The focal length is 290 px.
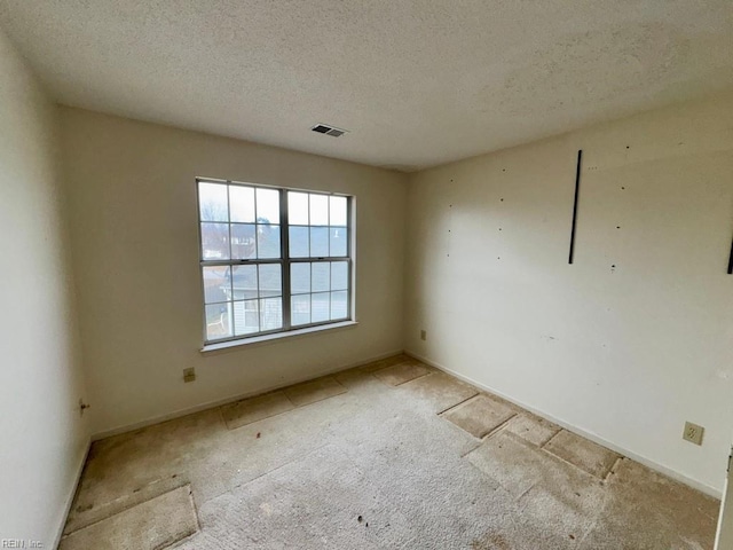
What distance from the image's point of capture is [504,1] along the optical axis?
3.37 ft

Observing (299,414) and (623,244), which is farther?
(299,414)

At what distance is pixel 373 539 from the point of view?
140 centimetres

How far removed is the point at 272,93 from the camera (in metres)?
1.67

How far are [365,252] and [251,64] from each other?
2.12 metres

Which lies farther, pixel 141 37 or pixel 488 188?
pixel 488 188

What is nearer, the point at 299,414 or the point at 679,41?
the point at 679,41

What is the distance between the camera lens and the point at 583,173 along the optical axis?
2096mm

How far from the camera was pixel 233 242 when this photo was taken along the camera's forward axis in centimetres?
255

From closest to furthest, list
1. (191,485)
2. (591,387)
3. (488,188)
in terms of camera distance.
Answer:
(191,485), (591,387), (488,188)

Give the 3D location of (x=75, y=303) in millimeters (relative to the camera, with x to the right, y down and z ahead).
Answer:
(-1897, 183, 1898)

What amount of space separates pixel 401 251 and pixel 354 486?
8.21ft

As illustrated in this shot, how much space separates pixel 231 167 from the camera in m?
2.40

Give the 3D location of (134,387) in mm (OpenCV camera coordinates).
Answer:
(-1717, 835, 2160)

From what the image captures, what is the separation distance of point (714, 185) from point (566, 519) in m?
1.99

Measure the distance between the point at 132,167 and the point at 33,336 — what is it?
1.25m

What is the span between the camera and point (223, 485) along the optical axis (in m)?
1.70

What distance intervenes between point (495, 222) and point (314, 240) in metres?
1.76

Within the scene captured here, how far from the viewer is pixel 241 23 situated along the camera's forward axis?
3.76ft

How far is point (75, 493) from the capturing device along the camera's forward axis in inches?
63.1

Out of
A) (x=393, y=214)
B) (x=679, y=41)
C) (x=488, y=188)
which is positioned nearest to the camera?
(x=679, y=41)

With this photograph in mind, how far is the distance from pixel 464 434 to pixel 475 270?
146cm

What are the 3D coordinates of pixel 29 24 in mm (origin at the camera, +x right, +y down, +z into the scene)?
(-1322, -981, 1144)
